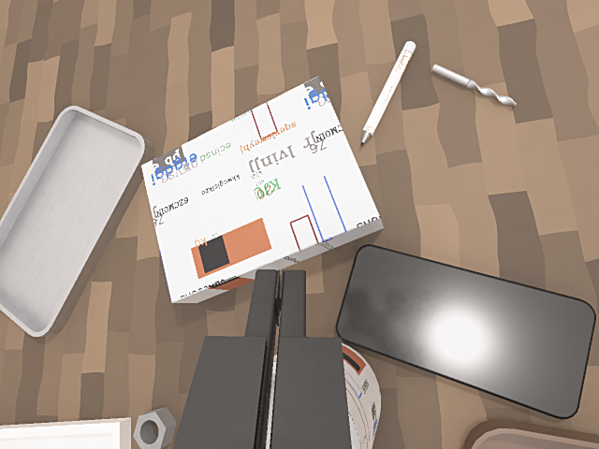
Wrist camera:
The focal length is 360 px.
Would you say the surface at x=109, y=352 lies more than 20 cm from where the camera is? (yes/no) yes
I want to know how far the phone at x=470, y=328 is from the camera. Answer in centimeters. 22.6 cm
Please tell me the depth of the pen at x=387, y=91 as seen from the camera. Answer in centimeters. 27.5 cm
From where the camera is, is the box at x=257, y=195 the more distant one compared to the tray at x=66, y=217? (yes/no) no
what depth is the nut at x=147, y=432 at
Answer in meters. 0.276 m
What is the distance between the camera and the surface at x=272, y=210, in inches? 9.9 in
